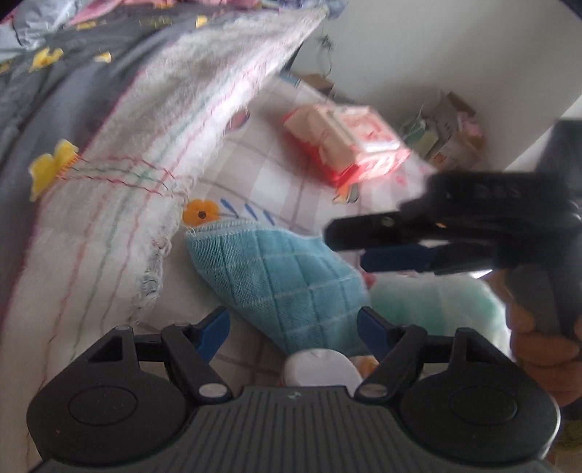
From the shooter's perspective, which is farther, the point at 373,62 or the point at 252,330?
the point at 373,62

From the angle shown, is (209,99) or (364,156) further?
(364,156)

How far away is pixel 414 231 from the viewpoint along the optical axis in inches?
4.61

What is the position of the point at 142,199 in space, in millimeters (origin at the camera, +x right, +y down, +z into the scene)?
(-95, -30, 148)

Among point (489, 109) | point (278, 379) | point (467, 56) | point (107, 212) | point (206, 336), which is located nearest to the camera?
point (206, 336)

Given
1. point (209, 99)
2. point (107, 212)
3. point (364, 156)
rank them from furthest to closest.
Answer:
point (364, 156)
point (209, 99)
point (107, 212)

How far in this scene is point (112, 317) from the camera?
124 millimetres

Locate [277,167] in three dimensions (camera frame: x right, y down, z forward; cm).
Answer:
(-2.0, -9.3, 30.1)

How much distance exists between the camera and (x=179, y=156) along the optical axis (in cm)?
18.2

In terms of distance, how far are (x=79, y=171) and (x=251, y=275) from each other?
0.15m

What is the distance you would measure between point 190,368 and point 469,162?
1893 millimetres

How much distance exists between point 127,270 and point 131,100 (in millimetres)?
194

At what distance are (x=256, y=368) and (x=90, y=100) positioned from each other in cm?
30.9

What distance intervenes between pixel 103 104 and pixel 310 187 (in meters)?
0.26

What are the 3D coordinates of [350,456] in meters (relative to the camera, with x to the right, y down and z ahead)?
(0.011, 0.040, 0.040)

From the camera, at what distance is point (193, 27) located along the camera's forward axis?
0.36m

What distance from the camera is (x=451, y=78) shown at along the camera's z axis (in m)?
1.31

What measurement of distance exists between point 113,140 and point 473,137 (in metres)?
1.78

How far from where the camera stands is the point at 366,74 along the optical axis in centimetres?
146.8

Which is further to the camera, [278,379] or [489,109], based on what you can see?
[489,109]

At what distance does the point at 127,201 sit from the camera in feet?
0.46

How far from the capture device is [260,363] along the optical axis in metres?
0.20

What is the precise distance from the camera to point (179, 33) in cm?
32.9
